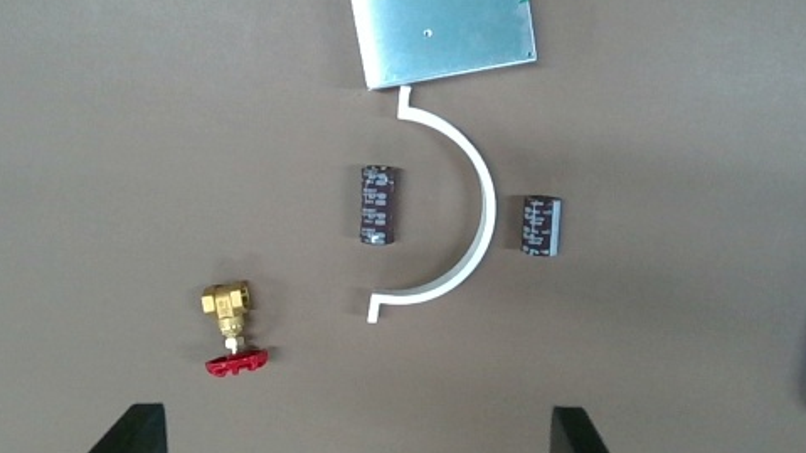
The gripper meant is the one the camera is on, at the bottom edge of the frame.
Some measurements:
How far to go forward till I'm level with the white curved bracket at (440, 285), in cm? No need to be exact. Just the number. 38
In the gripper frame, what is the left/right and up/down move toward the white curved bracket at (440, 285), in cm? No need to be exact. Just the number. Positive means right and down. 4, 5
